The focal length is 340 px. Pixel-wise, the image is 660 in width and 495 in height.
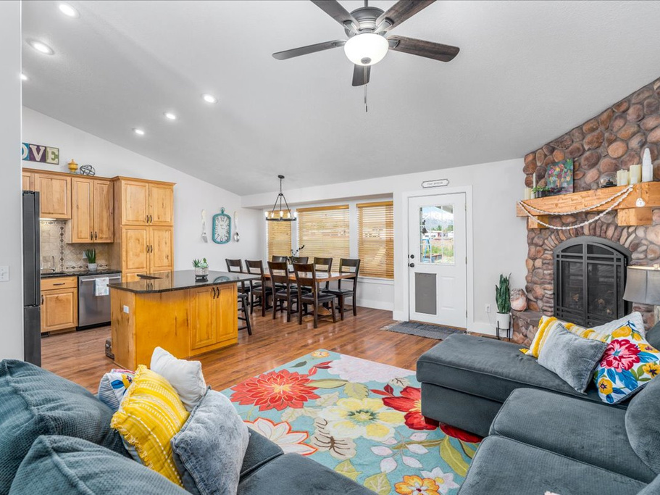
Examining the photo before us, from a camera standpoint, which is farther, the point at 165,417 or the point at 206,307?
the point at 206,307

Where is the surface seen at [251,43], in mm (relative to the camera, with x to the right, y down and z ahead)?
(-705, -1821, 3019)

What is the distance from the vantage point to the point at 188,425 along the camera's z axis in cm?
115

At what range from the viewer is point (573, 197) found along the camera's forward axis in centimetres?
350

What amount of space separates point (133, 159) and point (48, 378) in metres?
5.91

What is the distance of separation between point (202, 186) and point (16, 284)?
4.75 m

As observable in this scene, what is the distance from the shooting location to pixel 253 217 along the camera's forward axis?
26.3 ft

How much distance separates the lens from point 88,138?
5533 mm

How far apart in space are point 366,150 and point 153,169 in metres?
4.07

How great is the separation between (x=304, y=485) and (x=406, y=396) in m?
1.86

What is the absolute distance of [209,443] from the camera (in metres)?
1.13

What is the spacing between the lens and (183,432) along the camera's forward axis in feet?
3.61

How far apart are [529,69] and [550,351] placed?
2266 mm

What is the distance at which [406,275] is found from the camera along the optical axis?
17.8 feet

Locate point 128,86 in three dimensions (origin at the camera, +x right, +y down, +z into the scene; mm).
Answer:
(-2415, -1928, 4040)

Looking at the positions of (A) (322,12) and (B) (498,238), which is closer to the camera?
(A) (322,12)

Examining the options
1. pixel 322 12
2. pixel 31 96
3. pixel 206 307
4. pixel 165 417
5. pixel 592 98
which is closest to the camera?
pixel 165 417

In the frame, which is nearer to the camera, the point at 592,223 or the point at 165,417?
the point at 165,417

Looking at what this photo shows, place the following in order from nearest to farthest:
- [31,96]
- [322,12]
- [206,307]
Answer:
1. [322,12]
2. [206,307]
3. [31,96]

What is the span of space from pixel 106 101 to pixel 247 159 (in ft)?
6.62

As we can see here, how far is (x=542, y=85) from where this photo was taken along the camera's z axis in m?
3.04

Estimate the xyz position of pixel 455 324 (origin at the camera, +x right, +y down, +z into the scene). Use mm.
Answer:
(1824, 1118, 4984)

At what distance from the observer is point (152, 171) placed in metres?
6.24
